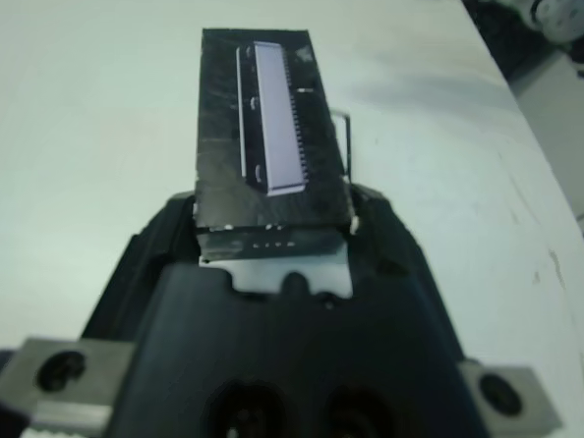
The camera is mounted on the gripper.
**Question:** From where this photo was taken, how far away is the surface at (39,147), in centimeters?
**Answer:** 16.3

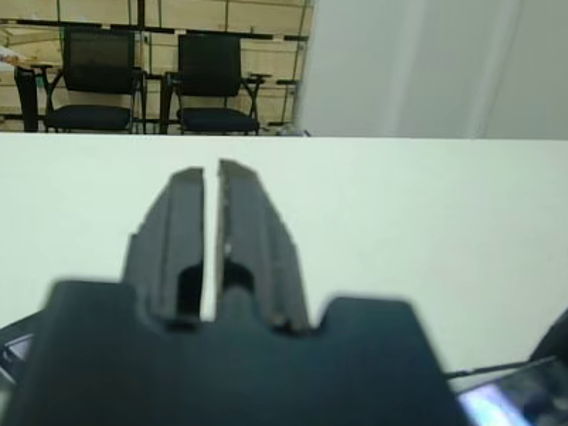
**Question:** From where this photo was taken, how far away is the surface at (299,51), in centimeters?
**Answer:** 285.0

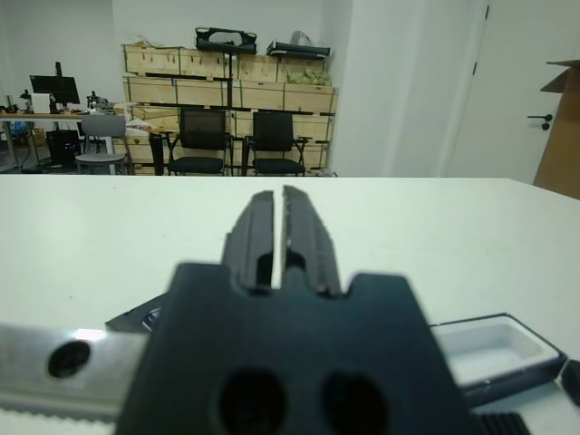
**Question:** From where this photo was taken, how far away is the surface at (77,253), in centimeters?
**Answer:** 29.7

